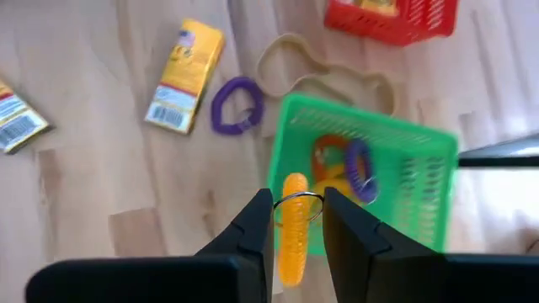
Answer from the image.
Q: Across, is the yellow packet at [194, 58] bigger than 1.5 cm? True or false?
A: True
Q: Estimate the true distance between the red basket at [388, 30] and the green basket at [414, 150]. [cm] Reply in plain English.
A: Somewhere around 11.4 cm.
Q: Compute the real length of the yellow packet at [194, 58]. [cm] Reply in plain English.
A: 9.4 cm end to end.
